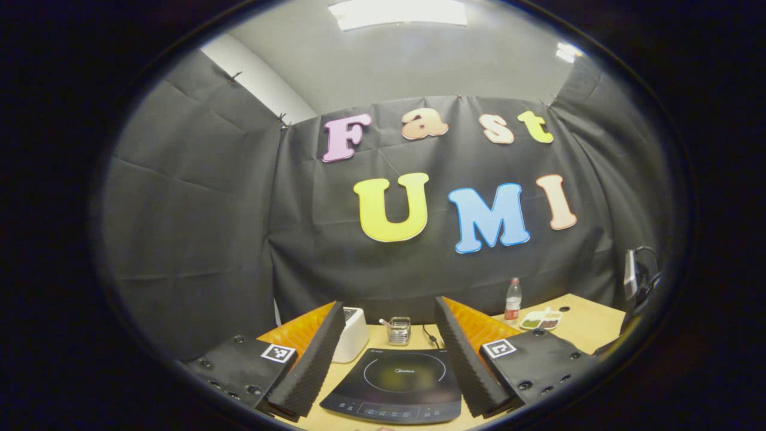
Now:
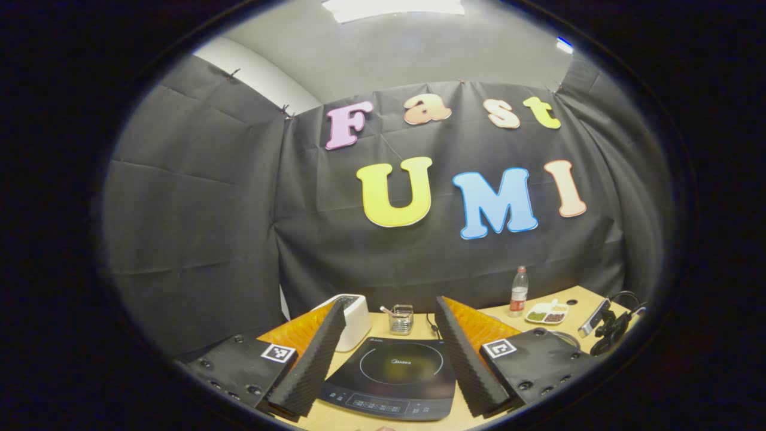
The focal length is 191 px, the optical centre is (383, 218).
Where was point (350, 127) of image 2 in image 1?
[348, 140]
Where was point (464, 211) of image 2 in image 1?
[459, 226]
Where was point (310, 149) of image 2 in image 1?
[307, 161]
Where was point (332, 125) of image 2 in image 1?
[329, 137]
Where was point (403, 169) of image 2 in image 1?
[400, 185]
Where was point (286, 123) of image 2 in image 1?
[282, 132]
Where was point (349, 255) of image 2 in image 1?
[345, 269]
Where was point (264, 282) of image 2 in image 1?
[258, 293]
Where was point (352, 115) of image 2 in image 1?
[350, 127]
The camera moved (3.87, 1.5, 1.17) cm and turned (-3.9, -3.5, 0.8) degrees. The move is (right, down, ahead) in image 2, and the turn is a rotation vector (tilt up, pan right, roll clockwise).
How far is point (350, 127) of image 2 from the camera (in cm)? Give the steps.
In image 1: (348, 140)
Lens distortion: too large to triangulate
Estimated depth ≈ 104.3 cm
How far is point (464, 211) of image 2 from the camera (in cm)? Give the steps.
In image 1: (459, 226)
Lens distortion: small
With the camera's turn undone = (459, 226) rotated by (3.9, 3.5, -0.8) degrees = (473, 212)
Disparity in x = 473 - 464 = 9 px, too small to triangulate
Estimated depth ≈ 78.7 cm
